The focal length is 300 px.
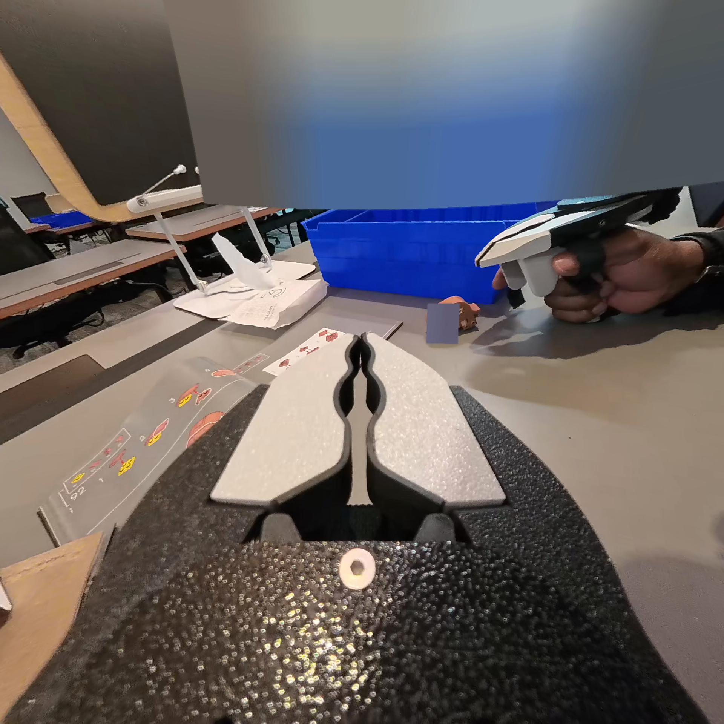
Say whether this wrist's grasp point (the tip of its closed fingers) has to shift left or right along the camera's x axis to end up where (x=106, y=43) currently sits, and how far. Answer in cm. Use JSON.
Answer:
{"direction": "left", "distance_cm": 33.6}

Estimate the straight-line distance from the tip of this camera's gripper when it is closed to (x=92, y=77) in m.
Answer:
0.561

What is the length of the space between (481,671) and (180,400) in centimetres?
27.4

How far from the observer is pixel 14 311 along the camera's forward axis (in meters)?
1.134

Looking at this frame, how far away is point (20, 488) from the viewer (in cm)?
24.9

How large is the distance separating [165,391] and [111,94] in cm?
44.1

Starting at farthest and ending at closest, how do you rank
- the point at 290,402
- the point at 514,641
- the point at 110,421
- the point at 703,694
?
the point at 110,421 → the point at 703,694 → the point at 290,402 → the point at 514,641

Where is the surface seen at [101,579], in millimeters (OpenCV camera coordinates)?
(-44, 36, 51)

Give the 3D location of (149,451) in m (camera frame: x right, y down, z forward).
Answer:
(-0.167, 0.070, 0.238)

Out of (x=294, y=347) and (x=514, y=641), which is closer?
(x=514, y=641)

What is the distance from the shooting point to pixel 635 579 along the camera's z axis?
14.9 centimetres

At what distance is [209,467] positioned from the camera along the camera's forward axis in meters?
0.069

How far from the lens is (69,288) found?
4.035 ft

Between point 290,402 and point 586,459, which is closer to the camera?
point 290,402

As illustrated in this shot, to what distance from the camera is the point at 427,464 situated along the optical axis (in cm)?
7.1

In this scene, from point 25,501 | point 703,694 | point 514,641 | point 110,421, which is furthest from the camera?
point 110,421

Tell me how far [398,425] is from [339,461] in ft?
0.062

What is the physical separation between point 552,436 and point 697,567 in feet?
0.291

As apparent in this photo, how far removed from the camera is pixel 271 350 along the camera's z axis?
1.178 feet

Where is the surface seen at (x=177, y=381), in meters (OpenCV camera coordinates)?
(-0.165, 0.017, 0.271)

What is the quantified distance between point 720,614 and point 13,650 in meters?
0.342

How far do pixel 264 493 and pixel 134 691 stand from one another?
0.100 ft

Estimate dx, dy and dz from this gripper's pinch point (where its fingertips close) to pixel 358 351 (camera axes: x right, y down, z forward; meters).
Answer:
(-0.001, 0.007, -0.023)

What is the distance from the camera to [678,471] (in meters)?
0.187

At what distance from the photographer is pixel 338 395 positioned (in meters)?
0.091

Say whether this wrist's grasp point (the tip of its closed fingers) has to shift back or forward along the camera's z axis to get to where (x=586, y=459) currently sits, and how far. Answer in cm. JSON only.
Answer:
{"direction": "forward", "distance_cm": 5.9}
